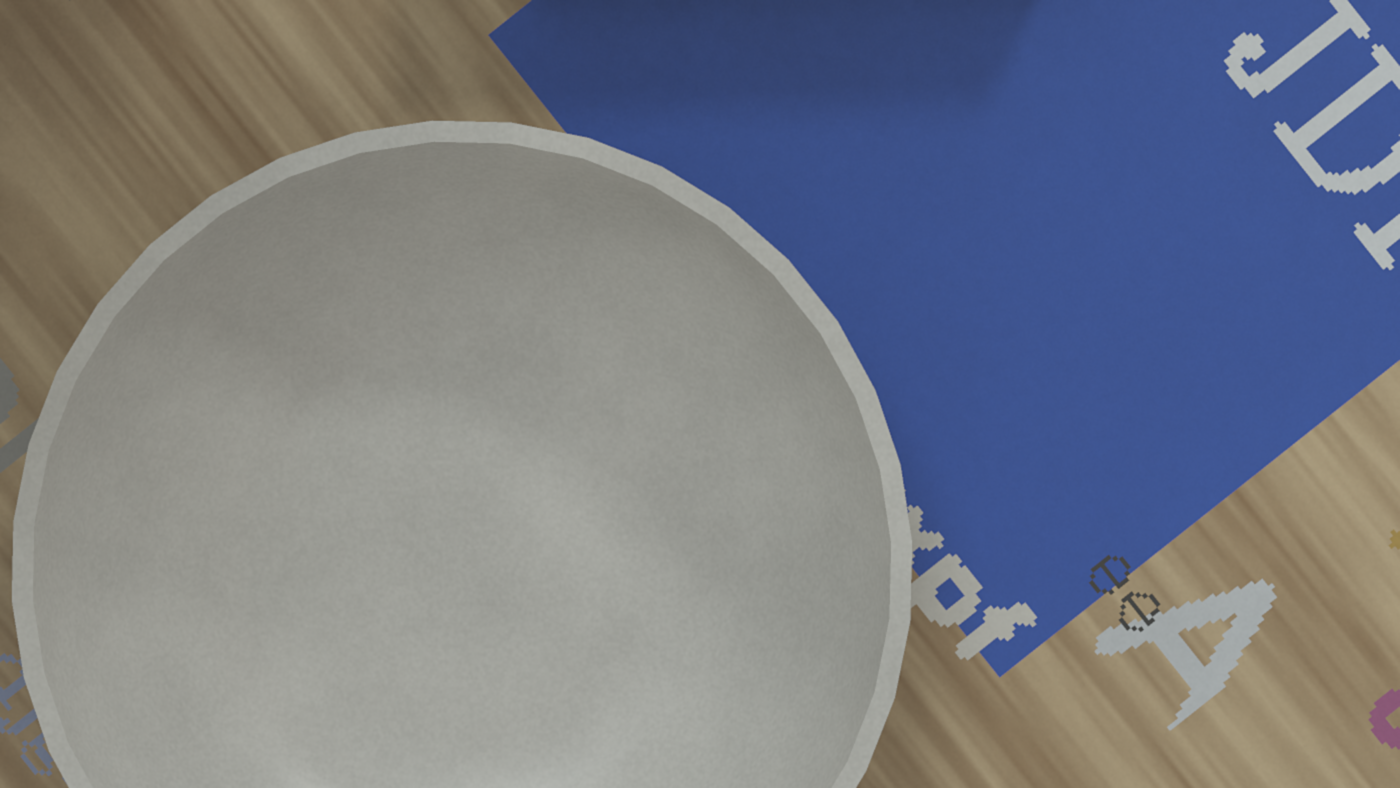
Along the camera's viewing axis, the bowl located at (461, 490) is 855 millimeters out.
Along the camera's viewing axis, pixel (373, 359) is 854 millimeters out.
Along the camera's viewing axis, pixel (1127, 414) is 858 millimeters out.
Along the camera's viewing axis, pixel (668, 275) is 842 millimeters out.
